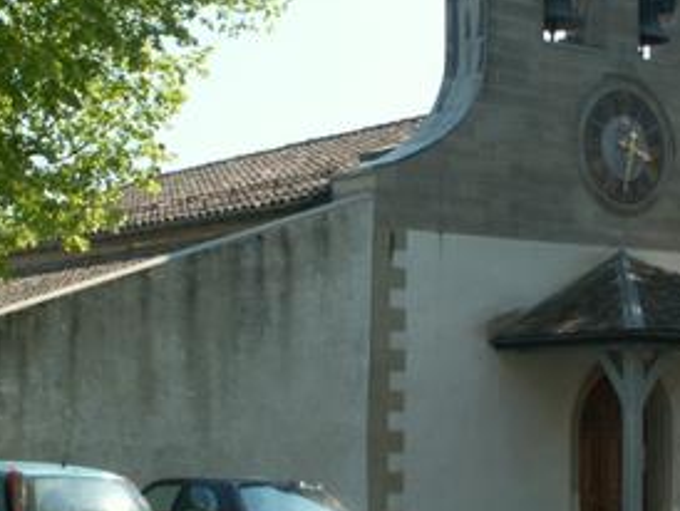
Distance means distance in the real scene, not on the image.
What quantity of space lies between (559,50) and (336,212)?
4351 mm

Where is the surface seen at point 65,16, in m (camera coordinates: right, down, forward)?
(-2.03, -1.78, 13.32)

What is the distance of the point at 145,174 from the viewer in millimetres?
15648

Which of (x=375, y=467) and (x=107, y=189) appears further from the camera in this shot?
(x=375, y=467)

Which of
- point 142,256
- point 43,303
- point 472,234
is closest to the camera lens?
point 43,303

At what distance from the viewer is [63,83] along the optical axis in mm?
13185

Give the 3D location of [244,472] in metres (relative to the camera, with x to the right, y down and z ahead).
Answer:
(-1.13, 2.58, 21.22)

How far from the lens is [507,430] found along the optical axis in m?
23.5

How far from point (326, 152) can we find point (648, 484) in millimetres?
7549

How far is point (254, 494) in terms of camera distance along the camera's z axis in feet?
57.4

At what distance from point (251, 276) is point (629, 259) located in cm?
603

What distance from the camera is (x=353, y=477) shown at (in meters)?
22.0

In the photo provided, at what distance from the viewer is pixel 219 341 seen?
69.3 feet

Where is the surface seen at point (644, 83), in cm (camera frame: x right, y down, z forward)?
(434, -247, 2531)

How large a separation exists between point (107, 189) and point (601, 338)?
27.8 ft

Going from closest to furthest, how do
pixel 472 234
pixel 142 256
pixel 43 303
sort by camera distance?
pixel 43 303 → pixel 472 234 → pixel 142 256

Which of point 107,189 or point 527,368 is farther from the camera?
point 527,368

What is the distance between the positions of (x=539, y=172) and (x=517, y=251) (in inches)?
46.5

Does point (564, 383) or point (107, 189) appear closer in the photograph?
point (107, 189)

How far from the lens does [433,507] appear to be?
74.5 feet

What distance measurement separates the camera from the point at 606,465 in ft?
81.3

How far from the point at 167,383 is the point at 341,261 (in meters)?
2.85

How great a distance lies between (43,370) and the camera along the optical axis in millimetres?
19771
